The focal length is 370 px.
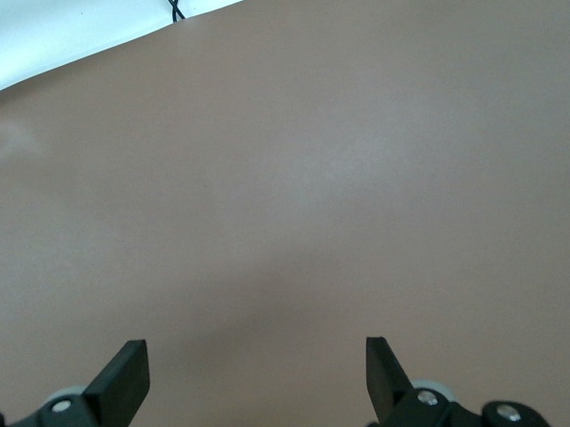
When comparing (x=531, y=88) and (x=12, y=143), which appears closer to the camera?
(x=531, y=88)

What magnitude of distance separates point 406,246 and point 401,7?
409 millimetres

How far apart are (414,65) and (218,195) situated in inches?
15.81

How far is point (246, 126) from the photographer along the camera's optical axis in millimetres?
639

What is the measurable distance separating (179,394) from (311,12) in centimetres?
70.8

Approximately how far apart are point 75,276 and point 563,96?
2.946ft

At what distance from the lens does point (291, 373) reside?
64.4 centimetres

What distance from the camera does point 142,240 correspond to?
654 mm

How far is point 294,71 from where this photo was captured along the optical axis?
63.3 centimetres

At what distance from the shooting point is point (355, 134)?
63.0 centimetres

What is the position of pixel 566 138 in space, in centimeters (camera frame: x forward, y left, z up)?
(60.9, -46.8, 12.4)

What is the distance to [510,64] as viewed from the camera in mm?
612

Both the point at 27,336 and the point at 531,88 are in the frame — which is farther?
the point at 27,336

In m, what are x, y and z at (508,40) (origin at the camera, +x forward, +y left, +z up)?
(0.612, -0.374, 0.290)

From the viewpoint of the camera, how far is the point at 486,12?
2.012 ft

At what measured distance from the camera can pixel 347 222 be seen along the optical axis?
2.078 ft

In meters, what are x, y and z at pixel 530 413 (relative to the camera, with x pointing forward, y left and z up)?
(0.097, -0.064, -0.052)

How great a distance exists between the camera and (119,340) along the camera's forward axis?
2.160 ft

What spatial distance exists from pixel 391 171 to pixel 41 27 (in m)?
0.669

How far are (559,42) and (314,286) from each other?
22.67 inches

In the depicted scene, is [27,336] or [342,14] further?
[27,336]
